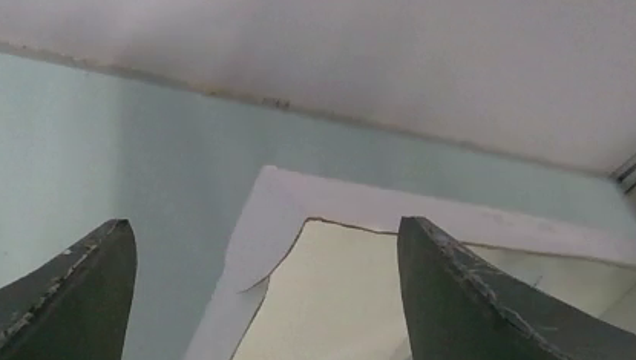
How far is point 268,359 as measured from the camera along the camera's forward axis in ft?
1.23

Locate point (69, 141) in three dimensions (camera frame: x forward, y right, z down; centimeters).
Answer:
(57.5, -22.3, -3.4)

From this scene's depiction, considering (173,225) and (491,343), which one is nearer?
(491,343)

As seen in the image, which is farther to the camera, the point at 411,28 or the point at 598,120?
the point at 598,120

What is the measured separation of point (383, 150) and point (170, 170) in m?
0.27

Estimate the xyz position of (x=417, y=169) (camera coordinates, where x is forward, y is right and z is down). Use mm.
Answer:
(776, 114, -13)

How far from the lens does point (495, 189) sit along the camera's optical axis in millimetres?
823

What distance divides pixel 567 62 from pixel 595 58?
0.04 meters

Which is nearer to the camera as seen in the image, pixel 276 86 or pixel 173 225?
pixel 173 225

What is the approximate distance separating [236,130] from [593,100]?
1.538ft

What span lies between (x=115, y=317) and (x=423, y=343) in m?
0.06

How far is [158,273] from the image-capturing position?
0.53 meters

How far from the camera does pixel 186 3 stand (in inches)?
24.40

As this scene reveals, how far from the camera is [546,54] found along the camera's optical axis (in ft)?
2.54

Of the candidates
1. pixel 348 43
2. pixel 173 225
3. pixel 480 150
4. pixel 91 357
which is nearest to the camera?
pixel 91 357

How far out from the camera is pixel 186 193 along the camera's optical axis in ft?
1.96

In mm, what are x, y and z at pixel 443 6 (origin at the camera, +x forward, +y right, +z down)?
(688, 129, -180)

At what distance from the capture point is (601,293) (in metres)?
0.34

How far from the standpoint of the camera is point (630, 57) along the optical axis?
0.81 meters

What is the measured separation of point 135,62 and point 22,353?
612mm

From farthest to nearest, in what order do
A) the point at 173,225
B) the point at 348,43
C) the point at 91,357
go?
the point at 348,43, the point at 173,225, the point at 91,357

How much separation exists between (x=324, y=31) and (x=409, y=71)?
12.2cm

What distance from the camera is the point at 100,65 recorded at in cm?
65.0
